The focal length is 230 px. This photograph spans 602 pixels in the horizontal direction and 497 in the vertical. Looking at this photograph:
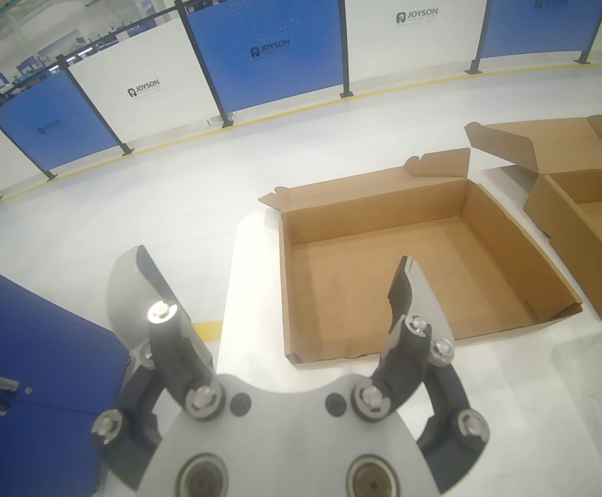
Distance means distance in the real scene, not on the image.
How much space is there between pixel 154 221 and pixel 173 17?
2.114 metres

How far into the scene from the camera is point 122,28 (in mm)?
2133

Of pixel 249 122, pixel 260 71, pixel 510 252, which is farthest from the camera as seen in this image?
pixel 249 122

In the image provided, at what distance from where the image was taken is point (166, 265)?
5.053ft

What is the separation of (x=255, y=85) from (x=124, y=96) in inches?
64.65

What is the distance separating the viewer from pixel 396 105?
91.46 inches

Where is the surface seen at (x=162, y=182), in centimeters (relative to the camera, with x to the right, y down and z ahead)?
(-134.6, -69.3, 232.1)

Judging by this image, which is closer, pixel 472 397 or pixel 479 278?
pixel 472 397

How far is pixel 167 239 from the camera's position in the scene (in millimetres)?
1715

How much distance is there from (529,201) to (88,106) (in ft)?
13.664

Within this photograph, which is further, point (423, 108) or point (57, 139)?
point (57, 139)

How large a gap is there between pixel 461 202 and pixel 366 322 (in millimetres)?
265

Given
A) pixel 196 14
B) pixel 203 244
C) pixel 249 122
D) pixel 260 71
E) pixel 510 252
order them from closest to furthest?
pixel 510 252 → pixel 203 244 → pixel 196 14 → pixel 260 71 → pixel 249 122

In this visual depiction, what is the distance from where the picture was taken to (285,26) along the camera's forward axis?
7.084 ft

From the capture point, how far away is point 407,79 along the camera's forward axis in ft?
8.614

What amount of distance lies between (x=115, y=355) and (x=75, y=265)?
48.36 inches

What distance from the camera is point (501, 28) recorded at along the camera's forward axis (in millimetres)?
2079

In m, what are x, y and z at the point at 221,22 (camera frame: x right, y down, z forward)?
(-0.695, -2.274, 2.113)

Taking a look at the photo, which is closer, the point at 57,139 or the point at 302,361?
the point at 302,361

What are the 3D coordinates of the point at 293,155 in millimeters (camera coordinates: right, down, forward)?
(28, -879, 2100)

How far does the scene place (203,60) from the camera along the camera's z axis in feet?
7.816

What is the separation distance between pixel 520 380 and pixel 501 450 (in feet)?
0.259

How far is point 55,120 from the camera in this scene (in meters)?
2.735
